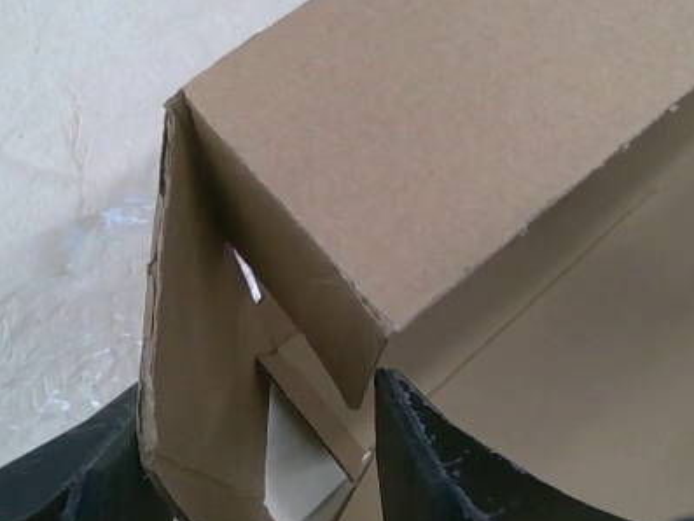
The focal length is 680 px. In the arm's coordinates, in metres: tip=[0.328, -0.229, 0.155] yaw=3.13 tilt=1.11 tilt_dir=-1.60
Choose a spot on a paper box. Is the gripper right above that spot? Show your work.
Paper box: pixel (490, 168)
Spot straight below the gripper: (280, 418)
Error right in the picture ~ 0.035 m
Error up in the picture ~ 0.031 m
Picture right, in the arm's axes = (cos(yaw), sin(yaw)) = (cos(3.13), sin(3.13)) = (-1.000, 0.012)
Picture up, in the arm's axes = (-sin(yaw), cos(yaw)) = (-0.012, -1.000)
Move = error right * picture right + error up * picture up = 0.035 * (-1.000, 0.012) + 0.031 * (-0.012, -1.000) = (-0.035, -0.031) m
New position = tip + move = (0.328, -0.229) + (-0.035, -0.031) = (0.293, -0.260) m
Length of the move = sqrt((-0.035)**2 + (-0.031)**2) = 0.047 m
Lined up (within 0.02 m)? 0.047 >= 0.02, so no
